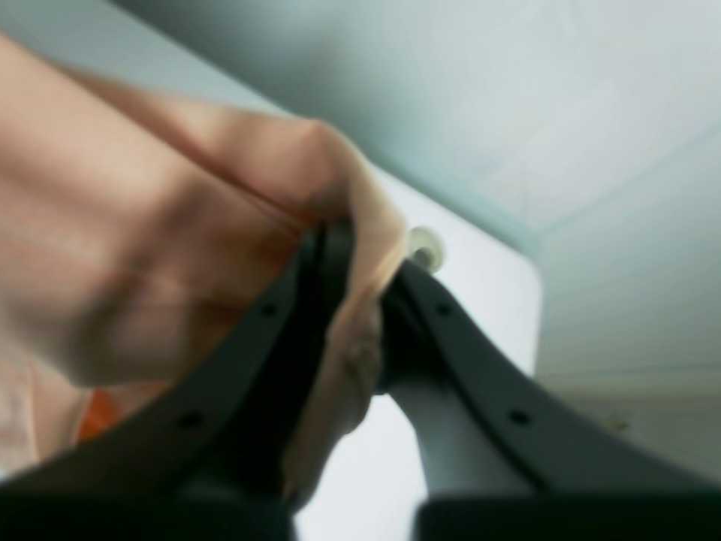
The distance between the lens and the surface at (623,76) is 46.7cm.
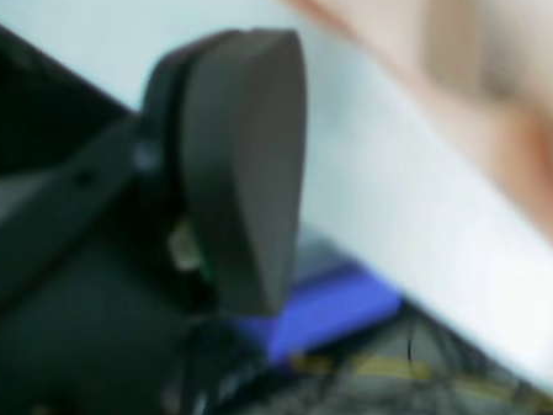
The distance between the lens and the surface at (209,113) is 8.5cm.
